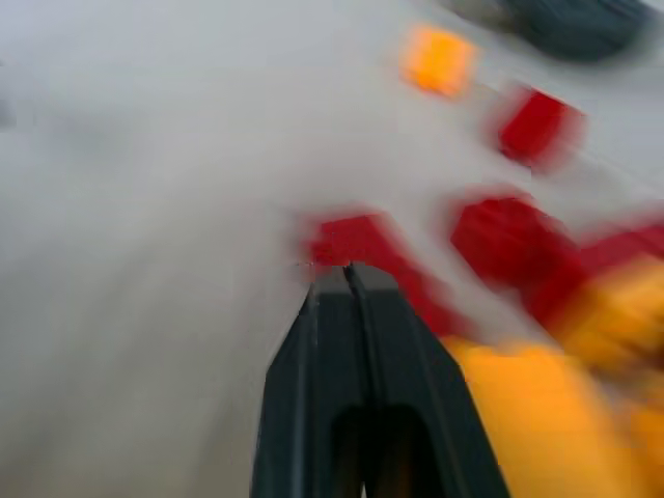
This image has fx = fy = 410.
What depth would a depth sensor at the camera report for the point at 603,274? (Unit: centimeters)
Looks like 13.1 cm.

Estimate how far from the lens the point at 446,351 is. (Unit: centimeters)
Maybe 6.6 cm.

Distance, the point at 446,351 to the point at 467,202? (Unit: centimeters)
Straight line: 11.3 cm.

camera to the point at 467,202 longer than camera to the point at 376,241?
Yep

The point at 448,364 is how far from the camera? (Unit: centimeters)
I'd estimate 6.4 cm.

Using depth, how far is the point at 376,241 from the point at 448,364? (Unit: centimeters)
Close to 8.3 cm.

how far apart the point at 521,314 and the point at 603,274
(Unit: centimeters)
Best guess: 3.1 cm.

